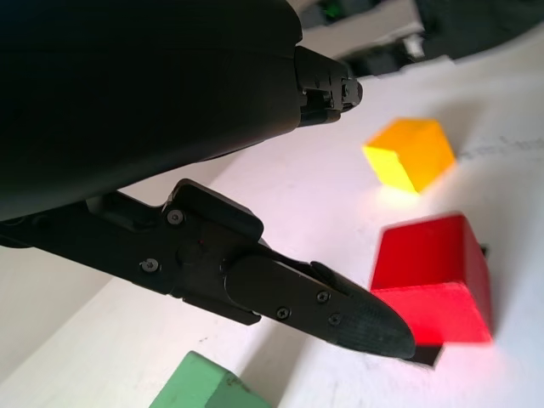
Measured from the camera, pixel (439,383) is 165 mm away.
The estimated distance from pixel (141,354) to pixel (535,282) is 336 mm.
Of pixel (421,163) and pixel (535,282), the more distant from the viewpoint is pixel (421,163).
